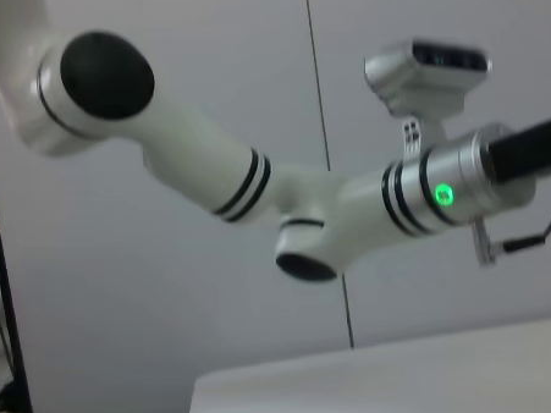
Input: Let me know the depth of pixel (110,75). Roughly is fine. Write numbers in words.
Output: Forty-five centimetres.
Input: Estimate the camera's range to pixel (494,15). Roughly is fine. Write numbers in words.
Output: Eighty-seven centimetres.
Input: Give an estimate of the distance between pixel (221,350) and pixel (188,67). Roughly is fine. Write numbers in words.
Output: Thirty-four centimetres.
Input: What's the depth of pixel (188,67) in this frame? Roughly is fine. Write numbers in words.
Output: Eighty-six centimetres.
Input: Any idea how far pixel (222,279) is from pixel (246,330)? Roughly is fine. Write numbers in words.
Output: Seven centimetres.
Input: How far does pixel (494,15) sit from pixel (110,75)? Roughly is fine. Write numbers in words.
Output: Fifty-eight centimetres.
